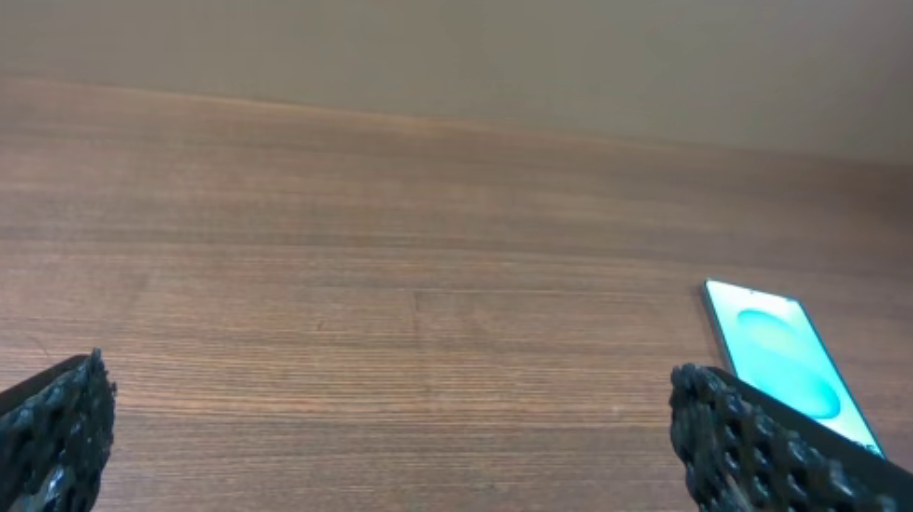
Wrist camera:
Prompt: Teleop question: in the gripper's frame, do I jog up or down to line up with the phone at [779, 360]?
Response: It's down in the gripper's frame.

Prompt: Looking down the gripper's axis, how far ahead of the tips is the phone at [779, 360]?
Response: That'd be 21.6 cm.

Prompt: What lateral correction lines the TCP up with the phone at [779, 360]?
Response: 23.4 cm to the right.

